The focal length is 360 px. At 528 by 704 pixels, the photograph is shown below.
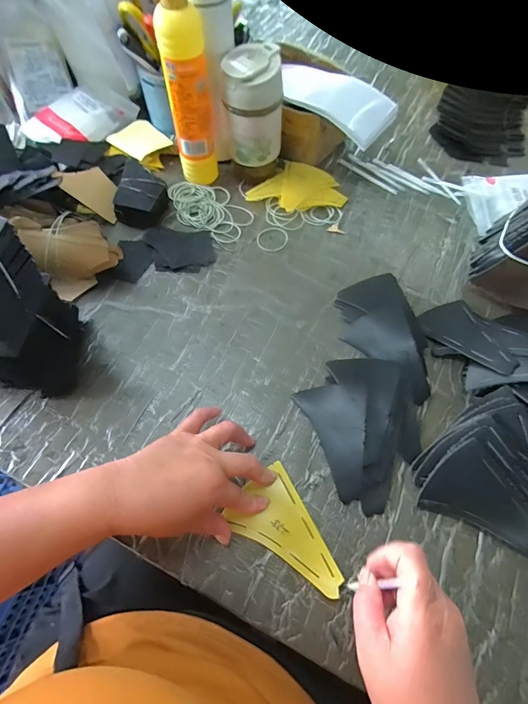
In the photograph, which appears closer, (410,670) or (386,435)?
(410,670)

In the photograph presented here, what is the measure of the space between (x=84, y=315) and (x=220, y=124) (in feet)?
1.080

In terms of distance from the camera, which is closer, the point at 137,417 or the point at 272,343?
the point at 137,417

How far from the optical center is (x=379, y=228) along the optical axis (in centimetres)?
53.4

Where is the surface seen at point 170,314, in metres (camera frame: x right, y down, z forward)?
(-0.121, -0.048, 0.467)

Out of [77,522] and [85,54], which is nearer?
[77,522]

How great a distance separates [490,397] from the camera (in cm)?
39.1

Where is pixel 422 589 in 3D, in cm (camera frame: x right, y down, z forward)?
(10.4, 15.5, 23.7)

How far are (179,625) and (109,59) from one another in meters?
0.739

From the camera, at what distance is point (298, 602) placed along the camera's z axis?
1.076 feet

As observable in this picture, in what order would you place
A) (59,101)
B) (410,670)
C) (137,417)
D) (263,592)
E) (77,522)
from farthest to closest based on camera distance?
(59,101) > (137,417) > (263,592) > (77,522) > (410,670)

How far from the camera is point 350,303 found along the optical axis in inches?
18.35

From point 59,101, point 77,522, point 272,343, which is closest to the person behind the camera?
point 77,522

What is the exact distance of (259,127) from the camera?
1.599 ft

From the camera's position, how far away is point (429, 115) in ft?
2.095

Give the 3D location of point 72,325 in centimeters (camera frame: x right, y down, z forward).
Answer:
(-22.9, -3.2, 43.3)

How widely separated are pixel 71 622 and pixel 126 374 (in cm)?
25.7

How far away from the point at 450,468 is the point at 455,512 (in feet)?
0.137

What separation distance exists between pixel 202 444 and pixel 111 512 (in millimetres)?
92

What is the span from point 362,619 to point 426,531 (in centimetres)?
13.4

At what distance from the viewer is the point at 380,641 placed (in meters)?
0.241

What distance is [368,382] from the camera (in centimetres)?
41.0

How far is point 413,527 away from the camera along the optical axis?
35.7 centimetres
